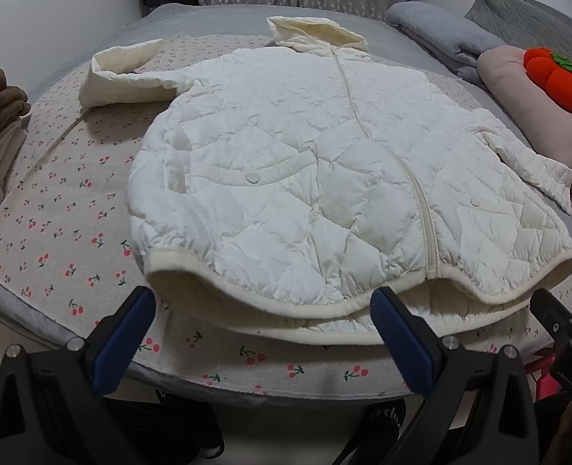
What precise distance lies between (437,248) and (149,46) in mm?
468

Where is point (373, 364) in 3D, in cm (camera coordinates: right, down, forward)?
(6.3, 9.3, 15.6)

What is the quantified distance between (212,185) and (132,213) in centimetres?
9.2

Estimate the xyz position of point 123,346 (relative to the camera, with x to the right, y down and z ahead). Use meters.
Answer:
(-0.056, 0.042, 0.071)

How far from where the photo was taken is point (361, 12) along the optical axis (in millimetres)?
1633

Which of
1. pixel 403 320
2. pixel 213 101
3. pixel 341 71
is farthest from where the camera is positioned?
pixel 341 71

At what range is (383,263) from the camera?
0.470 feet

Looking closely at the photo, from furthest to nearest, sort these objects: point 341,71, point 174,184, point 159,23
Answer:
point 159,23
point 341,71
point 174,184

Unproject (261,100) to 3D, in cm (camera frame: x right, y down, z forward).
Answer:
(-2.8, -16.0, 28.0)

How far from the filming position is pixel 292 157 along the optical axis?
8.90 inches

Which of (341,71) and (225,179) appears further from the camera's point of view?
(341,71)

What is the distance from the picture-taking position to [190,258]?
9.0 cm

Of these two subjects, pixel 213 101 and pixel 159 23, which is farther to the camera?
pixel 159 23

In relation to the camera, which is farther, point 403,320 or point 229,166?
point 229,166

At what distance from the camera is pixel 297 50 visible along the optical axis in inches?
17.10

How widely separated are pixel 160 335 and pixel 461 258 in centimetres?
20.7

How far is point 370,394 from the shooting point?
147 millimetres

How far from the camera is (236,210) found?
0.180 meters

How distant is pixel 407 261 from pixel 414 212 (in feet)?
0.109

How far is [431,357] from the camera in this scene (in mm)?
66

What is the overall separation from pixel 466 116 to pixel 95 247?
59.1cm

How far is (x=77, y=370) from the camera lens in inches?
1.84

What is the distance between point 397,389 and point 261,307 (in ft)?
0.414
